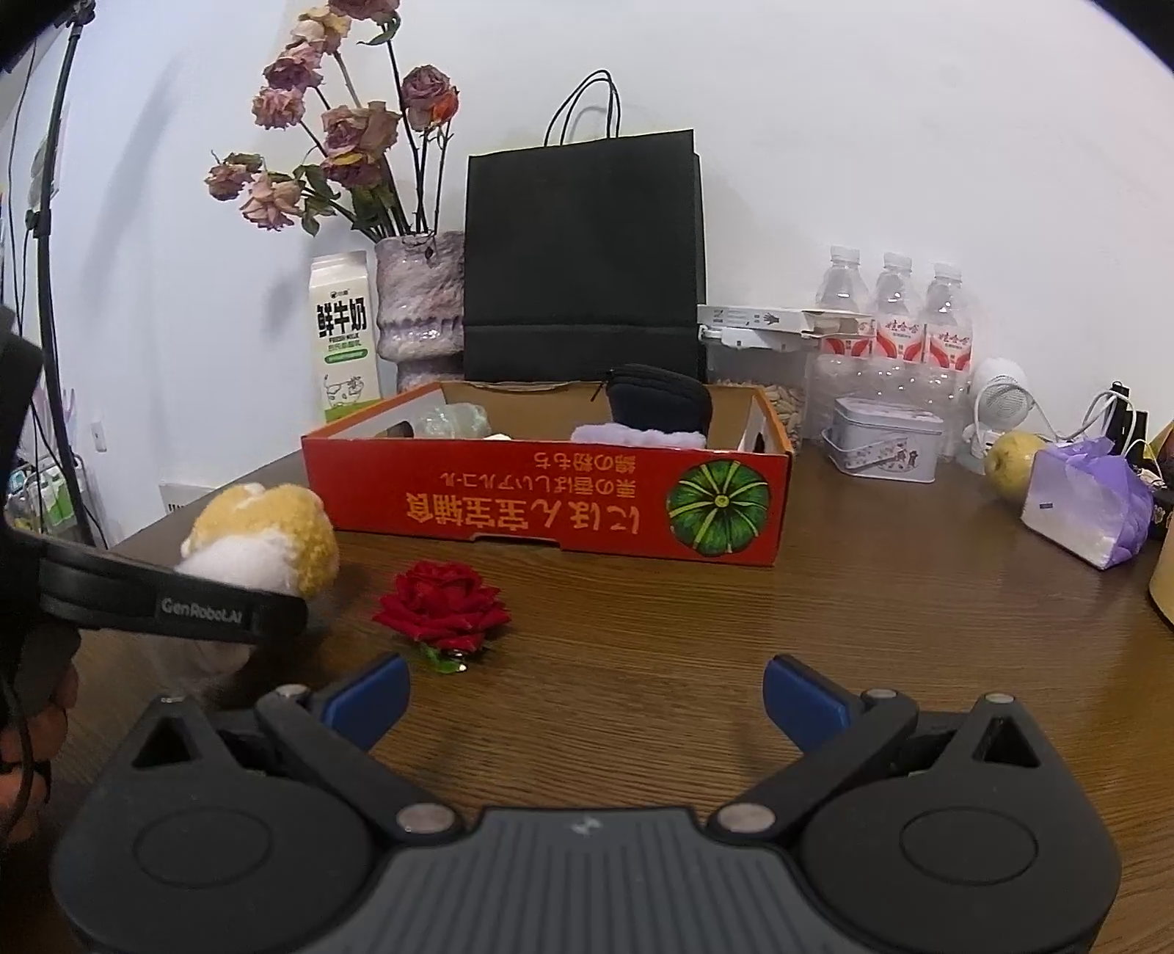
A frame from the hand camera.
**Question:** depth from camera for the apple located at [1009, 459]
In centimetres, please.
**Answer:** roughly 38.7 cm

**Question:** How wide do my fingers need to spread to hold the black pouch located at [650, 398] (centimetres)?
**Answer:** roughly 4.0 cm

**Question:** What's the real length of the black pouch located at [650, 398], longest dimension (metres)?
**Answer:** roughly 0.069 m

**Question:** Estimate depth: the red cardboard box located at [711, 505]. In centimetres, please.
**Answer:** roughly 30.6 cm

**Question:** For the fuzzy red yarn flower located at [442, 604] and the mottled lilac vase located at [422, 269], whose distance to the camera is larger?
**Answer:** the mottled lilac vase

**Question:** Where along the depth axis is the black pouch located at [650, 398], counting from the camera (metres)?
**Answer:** roughly 0.340 m

